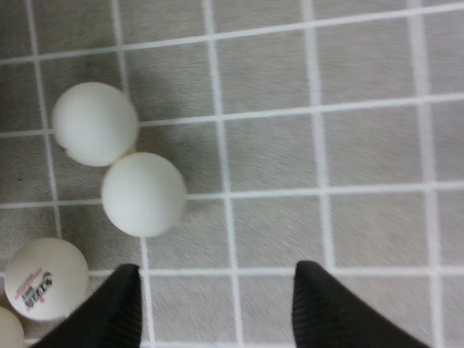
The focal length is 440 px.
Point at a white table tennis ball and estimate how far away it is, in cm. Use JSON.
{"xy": [46, 273], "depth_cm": 21.1}
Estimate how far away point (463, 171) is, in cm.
21.0
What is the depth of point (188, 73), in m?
0.227
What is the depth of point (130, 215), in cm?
20.3
